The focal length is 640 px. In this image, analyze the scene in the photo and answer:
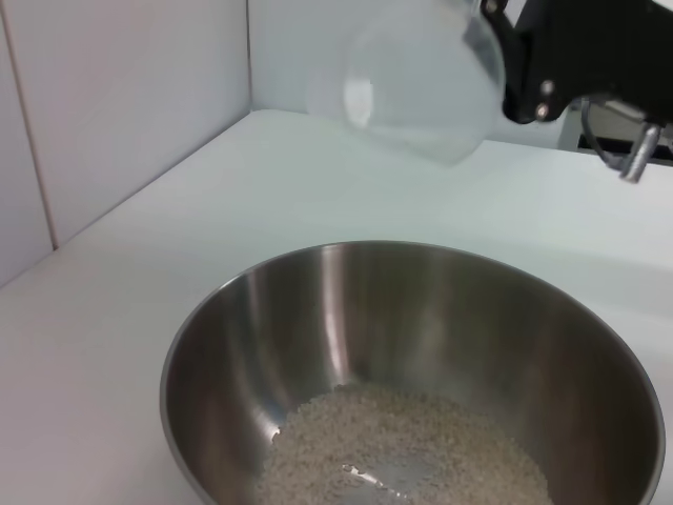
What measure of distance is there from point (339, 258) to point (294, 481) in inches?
5.21

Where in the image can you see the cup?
(422,78)

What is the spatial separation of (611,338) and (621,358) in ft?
0.040

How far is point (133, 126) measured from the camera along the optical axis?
0.615 meters

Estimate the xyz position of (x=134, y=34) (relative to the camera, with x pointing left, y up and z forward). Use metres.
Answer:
(0.178, 0.201, 0.588)

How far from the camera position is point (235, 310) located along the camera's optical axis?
34.6cm

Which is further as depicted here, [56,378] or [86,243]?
[86,243]

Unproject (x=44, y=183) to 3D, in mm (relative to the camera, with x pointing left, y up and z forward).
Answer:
(227, 57, 516)

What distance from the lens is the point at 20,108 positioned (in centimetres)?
47.6

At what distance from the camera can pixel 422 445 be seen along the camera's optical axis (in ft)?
1.201

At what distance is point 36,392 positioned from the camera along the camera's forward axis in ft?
1.321

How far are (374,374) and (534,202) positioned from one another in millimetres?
324

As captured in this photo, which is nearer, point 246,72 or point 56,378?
point 56,378

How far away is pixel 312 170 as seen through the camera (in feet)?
2.283

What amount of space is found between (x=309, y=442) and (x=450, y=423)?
0.275ft

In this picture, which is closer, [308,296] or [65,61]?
[308,296]

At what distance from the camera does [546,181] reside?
0.686m

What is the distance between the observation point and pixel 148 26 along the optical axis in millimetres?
607
